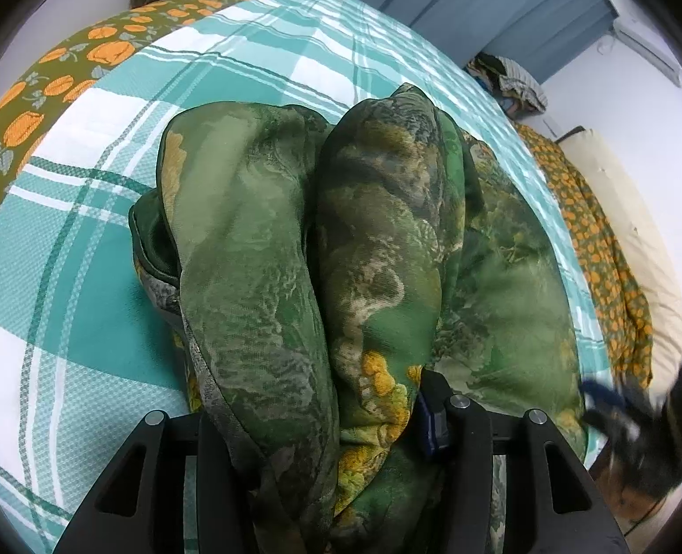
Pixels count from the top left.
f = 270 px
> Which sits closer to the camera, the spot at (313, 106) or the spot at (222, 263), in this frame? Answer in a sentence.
The spot at (222, 263) is nearer the lens.
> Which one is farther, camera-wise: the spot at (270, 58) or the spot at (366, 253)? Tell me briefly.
Farther: the spot at (270, 58)
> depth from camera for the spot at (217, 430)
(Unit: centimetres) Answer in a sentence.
It's about 6.2 cm away.
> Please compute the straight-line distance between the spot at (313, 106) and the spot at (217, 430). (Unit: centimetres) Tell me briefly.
Approximately 24.2 cm.
